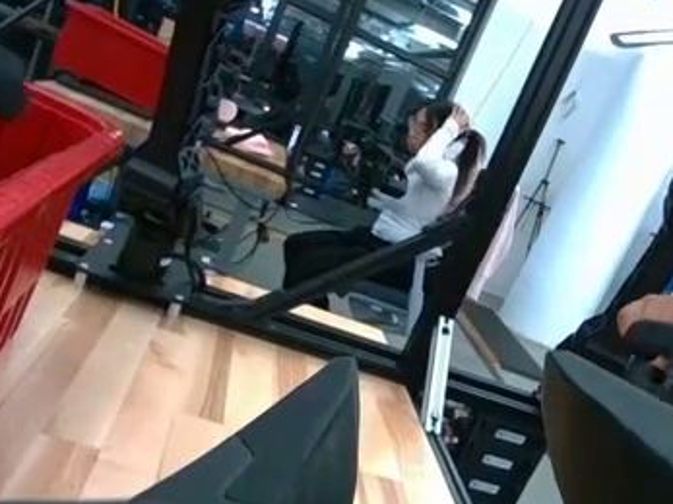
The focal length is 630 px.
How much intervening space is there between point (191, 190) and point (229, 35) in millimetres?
174

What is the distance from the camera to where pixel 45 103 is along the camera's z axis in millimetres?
568

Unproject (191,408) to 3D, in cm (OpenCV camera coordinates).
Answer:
(-13.1, 14.3, 58.3)

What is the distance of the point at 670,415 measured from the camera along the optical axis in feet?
0.245

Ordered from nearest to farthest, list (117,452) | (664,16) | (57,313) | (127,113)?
(117,452), (57,313), (127,113), (664,16)

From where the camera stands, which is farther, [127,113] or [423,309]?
[127,113]

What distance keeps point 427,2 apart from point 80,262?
4454 millimetres

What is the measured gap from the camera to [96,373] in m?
0.576

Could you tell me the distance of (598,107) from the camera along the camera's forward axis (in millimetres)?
4716

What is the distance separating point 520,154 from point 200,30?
15.36 inches

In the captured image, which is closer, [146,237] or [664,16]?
[146,237]

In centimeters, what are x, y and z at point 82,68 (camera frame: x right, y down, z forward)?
(-87.3, -63.4, 229.3)

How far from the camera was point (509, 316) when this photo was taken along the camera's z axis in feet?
16.585

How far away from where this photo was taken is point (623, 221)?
4.603m

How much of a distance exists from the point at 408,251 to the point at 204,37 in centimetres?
33.1

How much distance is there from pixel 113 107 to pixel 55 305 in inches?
64.80

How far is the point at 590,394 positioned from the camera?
3.25 inches

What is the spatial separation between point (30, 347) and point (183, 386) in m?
0.135

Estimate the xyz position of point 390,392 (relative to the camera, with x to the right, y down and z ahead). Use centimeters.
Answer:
(7.0, 17.9, 78.9)

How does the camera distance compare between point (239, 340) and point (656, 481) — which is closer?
point (656, 481)

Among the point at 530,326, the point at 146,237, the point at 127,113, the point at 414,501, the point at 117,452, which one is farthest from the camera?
the point at 530,326

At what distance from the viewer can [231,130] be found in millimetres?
2334

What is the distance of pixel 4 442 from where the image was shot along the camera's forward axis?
0.452 m
